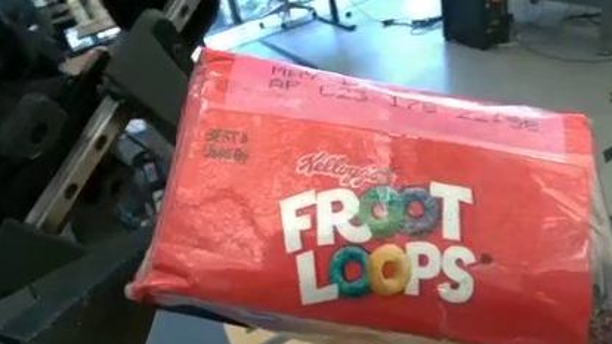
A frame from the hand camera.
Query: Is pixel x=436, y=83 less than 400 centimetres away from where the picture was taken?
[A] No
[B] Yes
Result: [B] Yes
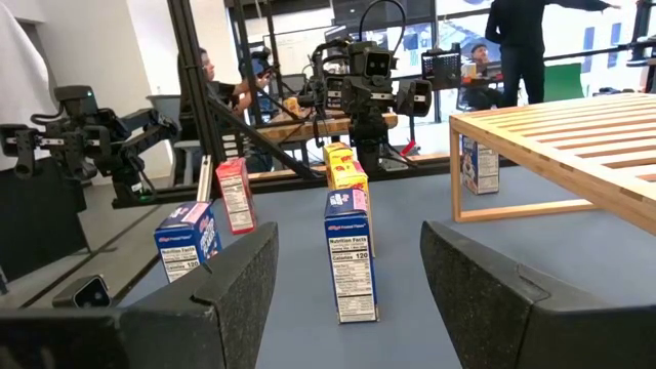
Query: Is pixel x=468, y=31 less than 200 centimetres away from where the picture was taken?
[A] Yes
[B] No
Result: [B] No
